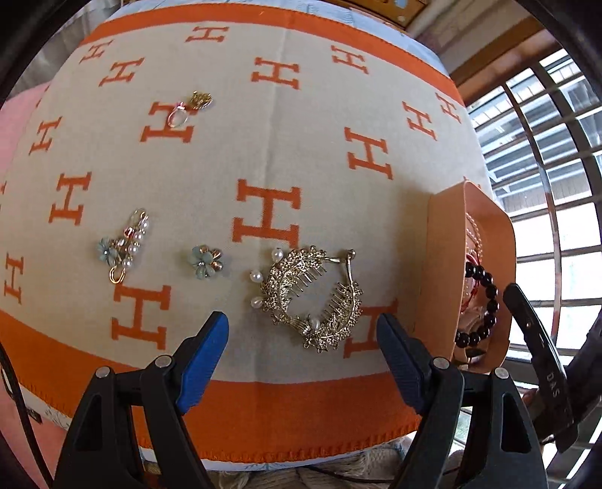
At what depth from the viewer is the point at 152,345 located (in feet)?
0.412

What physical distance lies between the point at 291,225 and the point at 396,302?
0.107 metres

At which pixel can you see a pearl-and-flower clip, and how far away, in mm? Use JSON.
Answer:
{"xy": [126, 245], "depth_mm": 125}

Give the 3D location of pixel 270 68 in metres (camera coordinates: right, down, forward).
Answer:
(-0.028, -0.183, 0.170)

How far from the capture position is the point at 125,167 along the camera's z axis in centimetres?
12.9

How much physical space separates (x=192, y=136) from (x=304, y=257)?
126mm

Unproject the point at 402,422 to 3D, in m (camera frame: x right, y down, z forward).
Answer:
(0.103, 0.168, 0.170)

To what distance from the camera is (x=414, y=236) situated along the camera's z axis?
19.0 cm

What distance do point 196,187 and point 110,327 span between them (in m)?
0.119

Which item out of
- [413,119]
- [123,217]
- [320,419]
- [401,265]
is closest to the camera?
[123,217]

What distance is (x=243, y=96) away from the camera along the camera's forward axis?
0.160 metres

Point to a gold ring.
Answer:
[201, 100]

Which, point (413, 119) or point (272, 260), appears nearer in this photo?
point (272, 260)

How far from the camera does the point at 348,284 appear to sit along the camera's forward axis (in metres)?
0.167

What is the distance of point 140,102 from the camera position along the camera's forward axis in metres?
0.134

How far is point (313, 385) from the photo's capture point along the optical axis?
152 mm

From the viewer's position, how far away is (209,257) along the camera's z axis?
140 mm

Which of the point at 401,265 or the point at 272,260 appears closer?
the point at 272,260

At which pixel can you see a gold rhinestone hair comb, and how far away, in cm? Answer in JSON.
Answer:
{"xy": [312, 297], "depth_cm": 15.9}

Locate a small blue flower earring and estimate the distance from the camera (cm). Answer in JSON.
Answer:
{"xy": [206, 261], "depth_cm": 14.0}

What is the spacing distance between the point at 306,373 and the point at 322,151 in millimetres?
170

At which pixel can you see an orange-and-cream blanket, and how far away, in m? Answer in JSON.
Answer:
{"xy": [301, 132], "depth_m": 0.170}
